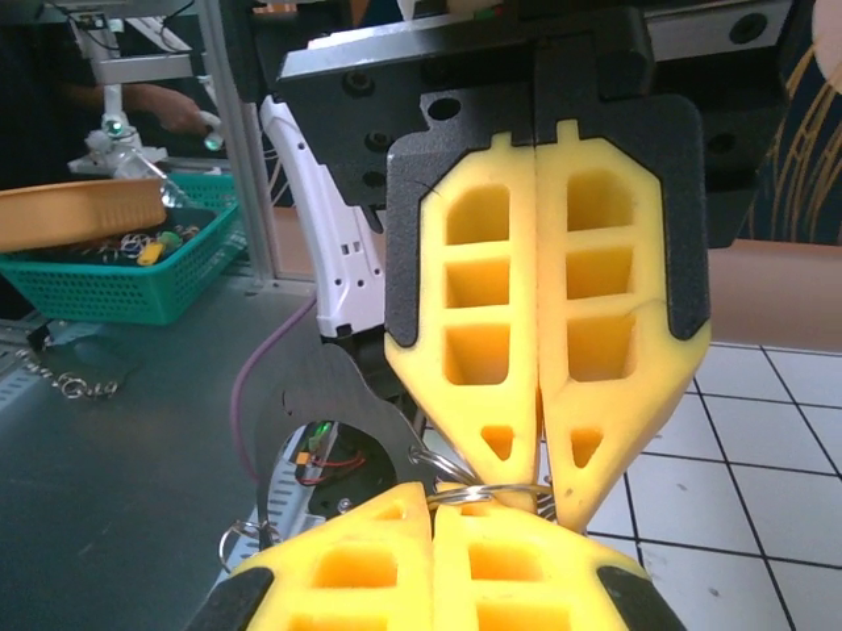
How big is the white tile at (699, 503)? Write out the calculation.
Physical size ≈ 9.5 cm
Endpoints: (633, 496), (742, 508)
Apparent size = √((742 - 633)² + (508 - 496)²) = 110 px
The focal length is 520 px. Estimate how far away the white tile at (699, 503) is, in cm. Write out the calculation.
Distance from the camera = focal length · physical size / apparent size = 520 · 9.5 / 110 = 44.9 cm
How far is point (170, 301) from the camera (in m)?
0.677
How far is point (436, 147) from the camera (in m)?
0.093
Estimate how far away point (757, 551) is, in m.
0.426
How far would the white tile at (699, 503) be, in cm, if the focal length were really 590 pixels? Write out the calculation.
Distance from the camera = focal length · physical size / apparent size = 590 · 9.5 / 110 = 51.0 cm
